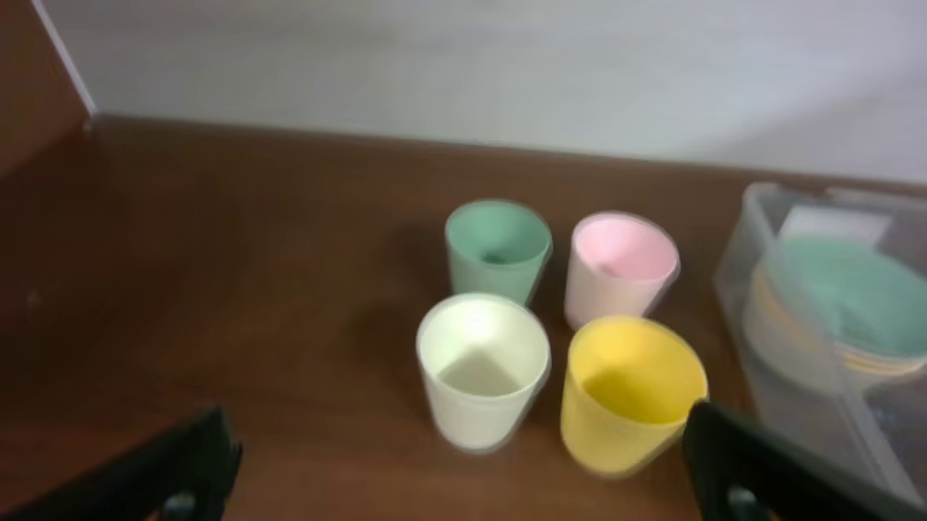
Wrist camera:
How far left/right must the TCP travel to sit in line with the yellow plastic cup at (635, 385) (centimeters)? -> right 11.5
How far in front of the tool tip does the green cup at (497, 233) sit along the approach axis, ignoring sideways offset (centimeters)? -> 29.1
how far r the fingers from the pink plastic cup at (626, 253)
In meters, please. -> 0.317
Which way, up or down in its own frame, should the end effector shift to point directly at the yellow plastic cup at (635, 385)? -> down
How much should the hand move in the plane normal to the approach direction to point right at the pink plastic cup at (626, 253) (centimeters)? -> right 13.1 and down 9.0
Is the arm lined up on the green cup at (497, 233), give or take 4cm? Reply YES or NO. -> NO
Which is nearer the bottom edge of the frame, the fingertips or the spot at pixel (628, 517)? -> the spot at pixel (628, 517)
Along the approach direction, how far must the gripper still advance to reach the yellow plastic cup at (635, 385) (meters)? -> 0.179
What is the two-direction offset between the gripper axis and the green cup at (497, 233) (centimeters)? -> right 2.6 and down 7.9
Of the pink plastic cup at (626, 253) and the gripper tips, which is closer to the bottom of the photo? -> the gripper tips
